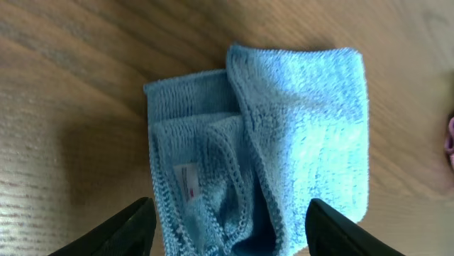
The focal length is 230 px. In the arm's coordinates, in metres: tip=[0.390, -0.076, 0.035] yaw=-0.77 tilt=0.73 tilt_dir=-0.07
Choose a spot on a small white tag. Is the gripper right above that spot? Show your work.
Small white tag: pixel (186, 174)
Where the gripper would land: (208, 200)
Error right in the picture ≈ -0.008 m
Error up in the picture ≈ 0.011 m
Picture right, in the arm's axes = (cos(yaw), sin(yaw)) = (cos(-0.77), sin(-0.77)) = (0.718, -0.696)
Picture up, in the arm's axes = (-sin(yaw), cos(yaw)) = (0.696, 0.718)
Move = error right × picture right + error up × picture up = -0.008 × (0.718, -0.696) + 0.011 × (0.696, 0.718) = (0.002, 0.013) m
Goal = tip + move = (0.390, -0.076) + (0.002, 0.013) = (0.392, -0.063) m
Length of the move = √(0.002² + 0.013²) = 0.013 m
Lined up (within 0.02 m)? 0.013 < 0.02, so yes
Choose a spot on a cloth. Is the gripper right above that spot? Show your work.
Cloth: pixel (259, 124)
Where the gripper would land: (208, 200)
Error right in the picture ≈ 0.026 m
Error up in the picture ≈ 0.036 m
Picture right, in the arm's axes = (cos(yaw), sin(yaw)) = (cos(-0.77), sin(-0.77)) = (0.718, -0.696)
Picture up, in the arm's axes = (-sin(yaw), cos(yaw)) = (0.696, 0.718)
Move = error right × picture right + error up × picture up = 0.026 × (0.718, -0.696) + 0.036 × (0.696, 0.718) = (0.044, 0.008) m
Goal = tip + move = (0.390, -0.076) + (0.044, 0.008) = (0.434, -0.068) m
Length of the move = √(0.044² + 0.008²) = 0.045 m
Lined up (within 0.02 m)? 0.045 ≥ 0.02, so no
